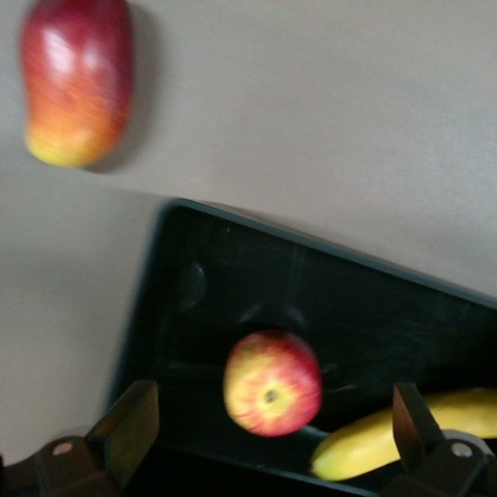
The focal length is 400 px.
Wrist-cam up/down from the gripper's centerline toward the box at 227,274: Up
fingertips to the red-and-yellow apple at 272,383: 12 cm
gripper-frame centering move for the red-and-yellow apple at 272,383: Left 1 cm, then down 4 cm
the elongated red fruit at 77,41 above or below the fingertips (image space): Above
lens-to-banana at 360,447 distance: 32 cm
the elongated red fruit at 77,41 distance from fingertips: 23 cm
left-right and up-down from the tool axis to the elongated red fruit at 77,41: Left 12 cm, then up 18 cm
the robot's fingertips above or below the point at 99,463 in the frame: Above
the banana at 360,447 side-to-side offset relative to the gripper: Right 6 cm
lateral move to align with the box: Left 5 cm
